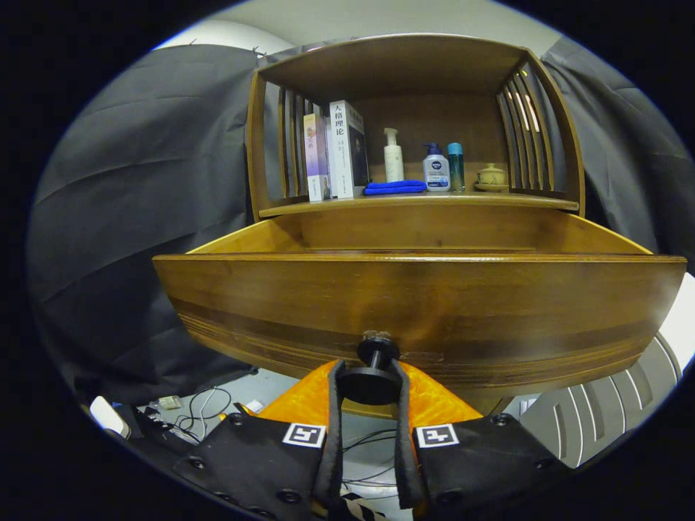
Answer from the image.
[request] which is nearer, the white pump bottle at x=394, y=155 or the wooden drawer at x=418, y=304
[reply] The wooden drawer.
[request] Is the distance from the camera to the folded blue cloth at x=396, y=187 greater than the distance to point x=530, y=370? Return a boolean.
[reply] True
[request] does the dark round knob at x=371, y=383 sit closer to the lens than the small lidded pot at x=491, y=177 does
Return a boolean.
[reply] True
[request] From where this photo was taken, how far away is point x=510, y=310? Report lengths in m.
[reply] About 0.111 m.
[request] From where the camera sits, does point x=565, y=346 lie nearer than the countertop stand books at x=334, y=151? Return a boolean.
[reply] True
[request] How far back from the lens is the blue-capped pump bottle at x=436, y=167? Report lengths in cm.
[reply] About 48.6 cm.
